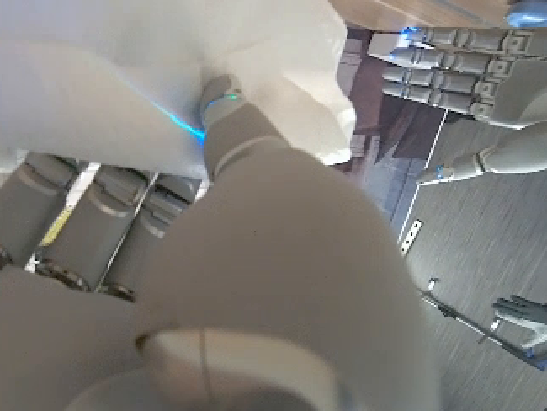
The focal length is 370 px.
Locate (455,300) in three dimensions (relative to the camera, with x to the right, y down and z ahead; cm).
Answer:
(69.3, 35.4, 173.5)

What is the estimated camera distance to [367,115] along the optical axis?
3.203 feet

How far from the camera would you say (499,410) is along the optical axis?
1720 mm

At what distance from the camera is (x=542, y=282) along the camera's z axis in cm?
161.9

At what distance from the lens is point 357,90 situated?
3.089 ft

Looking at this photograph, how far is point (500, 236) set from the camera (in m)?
1.654

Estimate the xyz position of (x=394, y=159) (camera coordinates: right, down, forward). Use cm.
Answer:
(29.1, -10.9, 106.8)

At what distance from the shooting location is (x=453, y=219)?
170.8cm

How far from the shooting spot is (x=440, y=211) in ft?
5.663

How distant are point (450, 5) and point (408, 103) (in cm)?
40.2

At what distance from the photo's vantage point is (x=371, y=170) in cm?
104.8

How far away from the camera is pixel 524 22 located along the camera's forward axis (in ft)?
1.772

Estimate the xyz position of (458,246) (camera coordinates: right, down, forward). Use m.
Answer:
(0.694, 0.152, 1.710)
